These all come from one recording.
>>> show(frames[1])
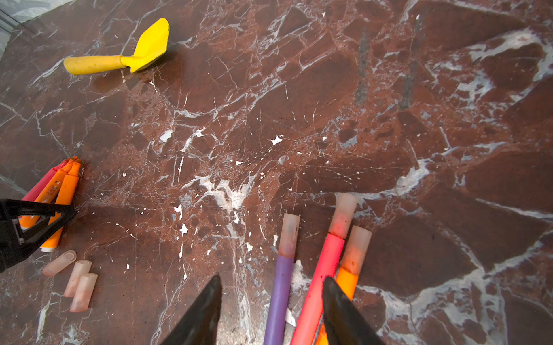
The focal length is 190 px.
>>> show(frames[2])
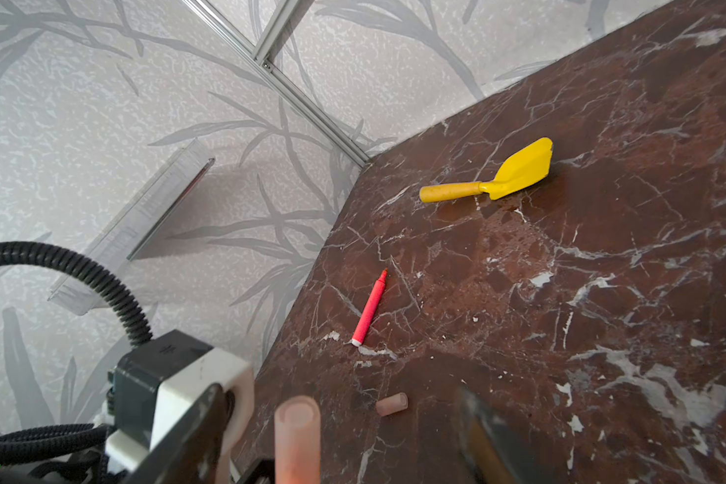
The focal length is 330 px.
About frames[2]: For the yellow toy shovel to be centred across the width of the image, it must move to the left.
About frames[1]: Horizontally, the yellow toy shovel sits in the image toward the left.
